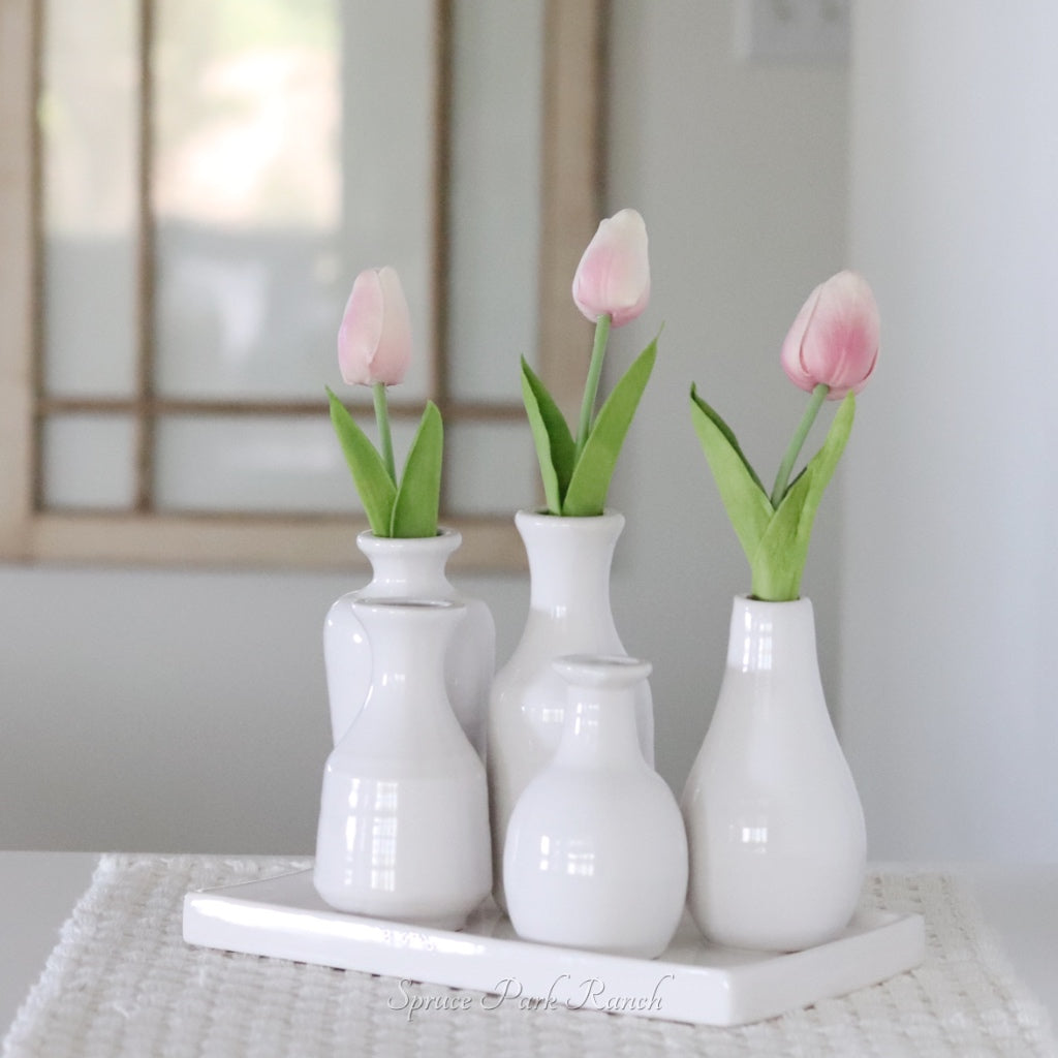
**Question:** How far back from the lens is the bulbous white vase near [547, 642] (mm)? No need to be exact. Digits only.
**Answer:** 942

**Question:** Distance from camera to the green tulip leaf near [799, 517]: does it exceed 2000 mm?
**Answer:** No.

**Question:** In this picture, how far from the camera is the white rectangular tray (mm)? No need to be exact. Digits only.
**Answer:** 879

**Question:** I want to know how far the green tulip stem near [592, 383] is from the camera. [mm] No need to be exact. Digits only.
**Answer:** 947

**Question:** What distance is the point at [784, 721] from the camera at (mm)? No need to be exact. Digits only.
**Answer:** 901

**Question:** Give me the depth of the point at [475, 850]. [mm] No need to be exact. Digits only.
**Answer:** 916

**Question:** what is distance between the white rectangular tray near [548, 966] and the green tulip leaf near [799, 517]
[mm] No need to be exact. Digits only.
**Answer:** 196

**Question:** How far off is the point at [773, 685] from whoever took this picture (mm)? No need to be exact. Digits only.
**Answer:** 904

